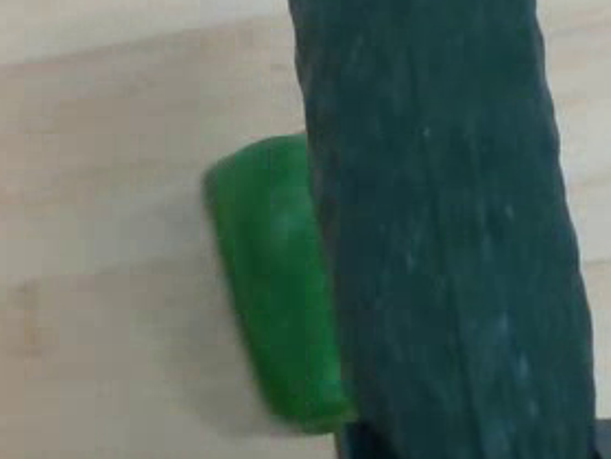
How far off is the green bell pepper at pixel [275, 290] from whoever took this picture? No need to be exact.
330 millimetres
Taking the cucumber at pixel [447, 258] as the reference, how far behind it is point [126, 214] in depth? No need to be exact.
220 millimetres
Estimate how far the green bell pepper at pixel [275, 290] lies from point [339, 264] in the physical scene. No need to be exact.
145 millimetres
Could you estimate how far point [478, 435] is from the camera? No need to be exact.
171 millimetres
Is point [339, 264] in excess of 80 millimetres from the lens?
Yes
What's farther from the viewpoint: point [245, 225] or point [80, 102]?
Point [80, 102]
